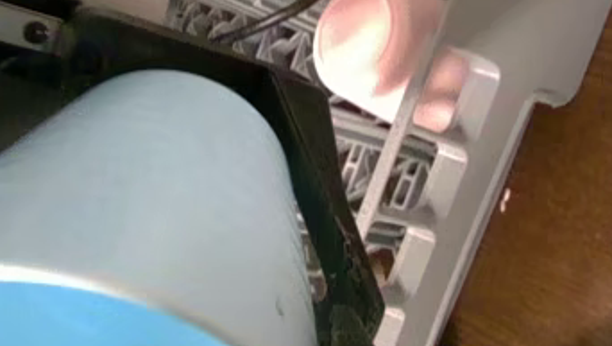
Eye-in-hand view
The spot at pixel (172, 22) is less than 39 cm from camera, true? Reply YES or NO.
NO
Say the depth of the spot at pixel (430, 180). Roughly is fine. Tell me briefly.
Somewhere near 27 cm.
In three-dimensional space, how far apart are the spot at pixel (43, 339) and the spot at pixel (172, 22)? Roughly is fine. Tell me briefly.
Close to 55 cm.
